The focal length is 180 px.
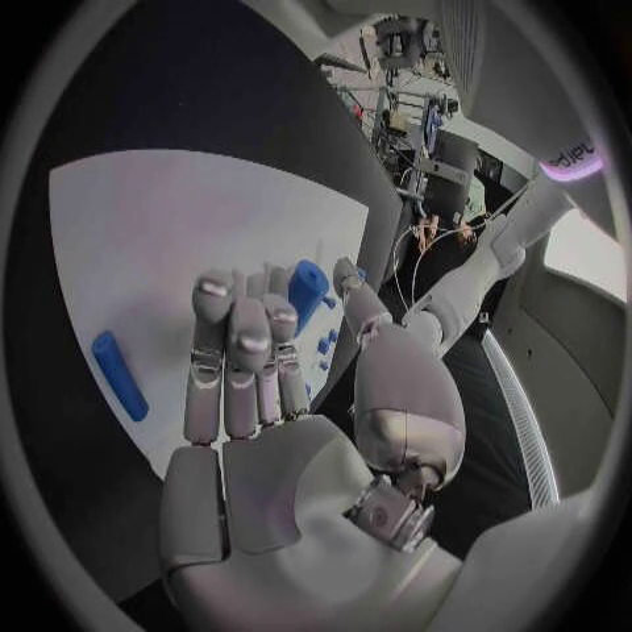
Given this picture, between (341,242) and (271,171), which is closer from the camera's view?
(271,171)

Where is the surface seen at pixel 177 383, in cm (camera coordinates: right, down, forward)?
(-11.0, 4.5, 11.4)

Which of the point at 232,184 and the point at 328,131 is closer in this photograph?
the point at 232,184

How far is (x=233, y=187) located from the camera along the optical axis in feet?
0.343

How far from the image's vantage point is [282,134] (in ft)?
0.382

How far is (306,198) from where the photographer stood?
0.167 meters

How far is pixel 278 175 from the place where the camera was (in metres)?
0.131

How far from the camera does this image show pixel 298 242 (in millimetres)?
182

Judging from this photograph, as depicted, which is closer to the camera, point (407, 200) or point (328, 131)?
point (328, 131)

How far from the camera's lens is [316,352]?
33.7cm

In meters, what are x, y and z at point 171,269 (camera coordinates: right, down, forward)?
(-0.089, -0.023, 0.089)

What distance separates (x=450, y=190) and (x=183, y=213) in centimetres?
140.4

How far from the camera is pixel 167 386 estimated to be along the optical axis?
10.7 centimetres

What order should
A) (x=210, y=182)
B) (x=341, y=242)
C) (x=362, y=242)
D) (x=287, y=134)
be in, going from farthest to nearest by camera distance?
(x=362, y=242) → (x=341, y=242) → (x=287, y=134) → (x=210, y=182)

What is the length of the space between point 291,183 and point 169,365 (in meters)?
0.160

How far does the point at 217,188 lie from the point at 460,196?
4.559 ft

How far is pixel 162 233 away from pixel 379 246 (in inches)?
19.81

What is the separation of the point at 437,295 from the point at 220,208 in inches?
17.14

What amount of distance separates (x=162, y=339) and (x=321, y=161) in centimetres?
19.9

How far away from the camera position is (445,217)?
3.130 ft

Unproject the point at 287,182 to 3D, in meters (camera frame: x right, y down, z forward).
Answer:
(-0.023, -0.095, 0.141)

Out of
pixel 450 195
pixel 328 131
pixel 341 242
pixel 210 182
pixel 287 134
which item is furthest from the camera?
pixel 450 195

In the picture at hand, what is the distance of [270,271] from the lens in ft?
0.537
